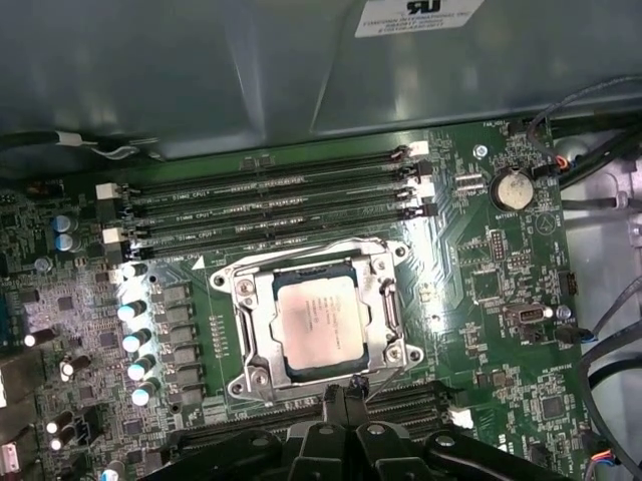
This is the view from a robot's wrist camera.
Judging by depth only, is pixel (343,456) nearer to the viewer than the small silvery square cpu @ (319,323)? Answer yes or no.
yes
Tell me the distance from the camera to pixel (127,338). Reply in plain English.
That's 7.5 in.
Say which is more distant from the camera: pixel (399,315) or pixel (594,298). Reply in plain English.
That would be pixel (594,298).
Distance, the small silvery square cpu @ (319,323) to pixel (399,315)? Reply in plain English.
That's roughly 1.7 in.
i need the depth for pixel (269,237)
Reply in plain English.
The camera is 8.0 in from pixel (269,237).
i need the depth for pixel (356,362)
Reply in plain English.
8.1 in or so.
